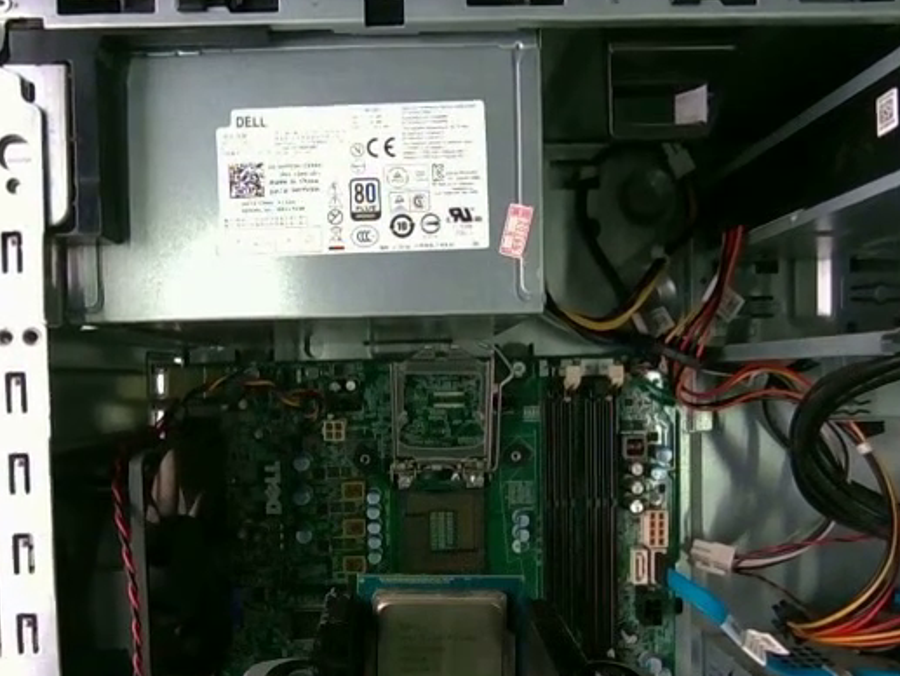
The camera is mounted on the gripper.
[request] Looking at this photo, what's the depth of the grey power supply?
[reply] 20 centimetres.
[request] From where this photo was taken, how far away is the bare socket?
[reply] 34 centimetres.
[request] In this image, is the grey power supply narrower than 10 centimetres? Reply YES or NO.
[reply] YES.
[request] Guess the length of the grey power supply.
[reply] 12 centimetres.
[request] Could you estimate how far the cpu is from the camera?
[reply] 15 centimetres.
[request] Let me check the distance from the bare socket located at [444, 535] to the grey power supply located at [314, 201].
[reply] 20 centimetres.
